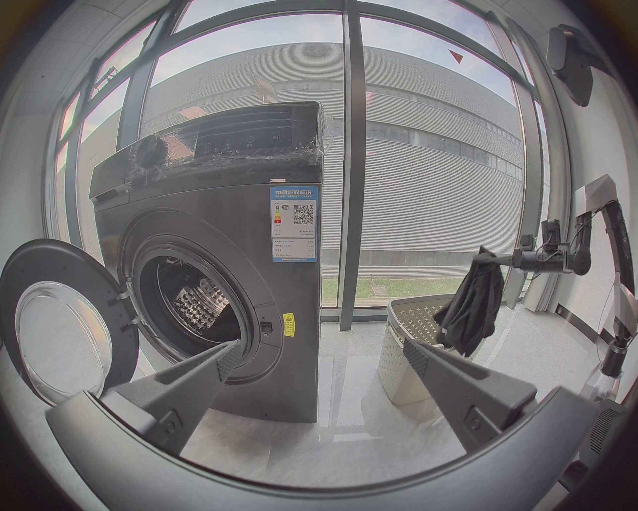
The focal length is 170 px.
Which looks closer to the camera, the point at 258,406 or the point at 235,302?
the point at 235,302

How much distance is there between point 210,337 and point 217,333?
0.087 ft

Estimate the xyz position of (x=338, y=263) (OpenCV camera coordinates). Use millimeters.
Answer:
(110, 49, 962)

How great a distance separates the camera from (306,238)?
0.817 feet

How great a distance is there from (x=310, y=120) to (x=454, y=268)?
4.173 feet

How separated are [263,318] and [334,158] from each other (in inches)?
31.43

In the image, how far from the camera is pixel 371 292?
1.042 metres

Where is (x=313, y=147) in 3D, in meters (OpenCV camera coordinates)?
(-0.007, -0.140, 0.202)

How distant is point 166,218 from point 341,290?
0.809 m

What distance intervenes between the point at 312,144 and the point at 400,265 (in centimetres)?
95.6

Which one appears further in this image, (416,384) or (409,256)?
(409,256)

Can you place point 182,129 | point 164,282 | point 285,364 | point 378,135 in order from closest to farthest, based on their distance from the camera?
point 182,129 → point 285,364 → point 164,282 → point 378,135

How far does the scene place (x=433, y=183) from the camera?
0.831 metres

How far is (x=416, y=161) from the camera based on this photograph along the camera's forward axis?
797 millimetres

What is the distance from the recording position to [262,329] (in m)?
0.311

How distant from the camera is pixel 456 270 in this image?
0.999 metres

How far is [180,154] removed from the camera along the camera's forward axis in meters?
0.200

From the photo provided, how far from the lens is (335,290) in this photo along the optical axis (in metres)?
1.016

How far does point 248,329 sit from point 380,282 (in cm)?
88.5

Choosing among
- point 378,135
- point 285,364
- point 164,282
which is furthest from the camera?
point 378,135

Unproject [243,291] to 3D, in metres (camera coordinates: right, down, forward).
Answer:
(-0.132, 0.064, 0.288)

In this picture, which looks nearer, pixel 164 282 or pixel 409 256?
pixel 164 282

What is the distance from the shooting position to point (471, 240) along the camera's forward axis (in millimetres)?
933
